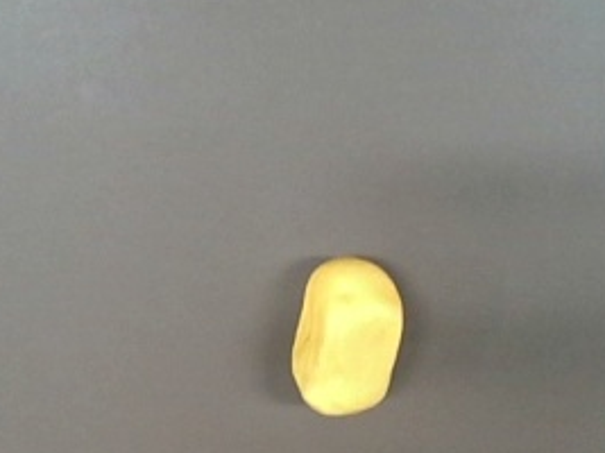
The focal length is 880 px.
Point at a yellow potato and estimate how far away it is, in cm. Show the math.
Pixel: (352, 322)
Edge pixels: (332, 415), (363, 262)
Size in the image = sqrt((363 - 332)**2 + (415 - 262)**2) = 156 px
Physical size ~ 9.0 cm
Depth = focal length * physical size / size in the image = 880 * 9.0 / 156 = 50.8 cm
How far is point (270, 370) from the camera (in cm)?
54.5
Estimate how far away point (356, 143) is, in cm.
51.2
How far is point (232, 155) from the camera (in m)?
0.514
